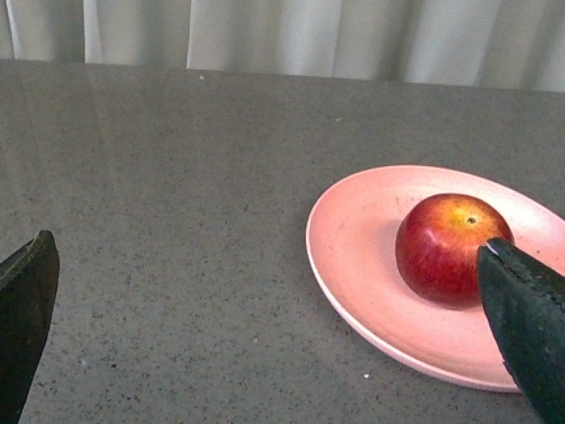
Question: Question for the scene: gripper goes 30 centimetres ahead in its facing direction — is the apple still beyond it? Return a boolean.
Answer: False

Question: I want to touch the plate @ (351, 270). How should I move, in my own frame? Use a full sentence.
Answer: I'd say 10.0 centimetres to the right, 22.5 centimetres down and 23.1 centimetres forward.

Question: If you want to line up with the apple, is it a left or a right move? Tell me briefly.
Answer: Easy: right.

